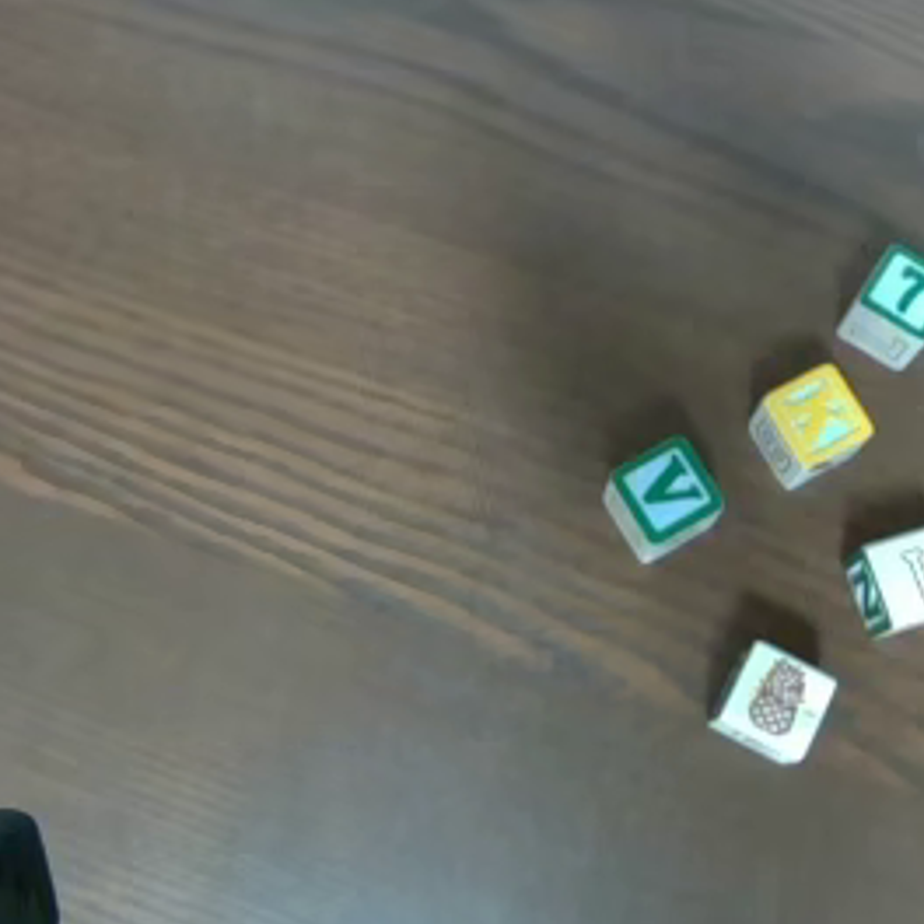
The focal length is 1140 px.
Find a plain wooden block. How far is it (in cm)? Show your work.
Position in the image: (778, 691)
Opposite edges: (753, 746), (796, 658)
Span in the image = √((796 - 753)² + (746 - 658)²) = 98 px
True span ≈ 3.2 cm
Distance = focal length · true span / span in the image = 1140 · 3.2 / 98 = 37.2 cm
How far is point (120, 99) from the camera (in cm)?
45.3
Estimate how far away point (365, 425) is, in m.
0.421
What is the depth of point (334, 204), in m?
0.445
